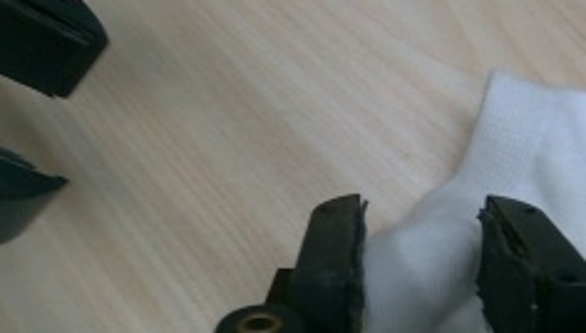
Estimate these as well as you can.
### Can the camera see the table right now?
yes

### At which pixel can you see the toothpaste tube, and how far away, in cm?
not visible

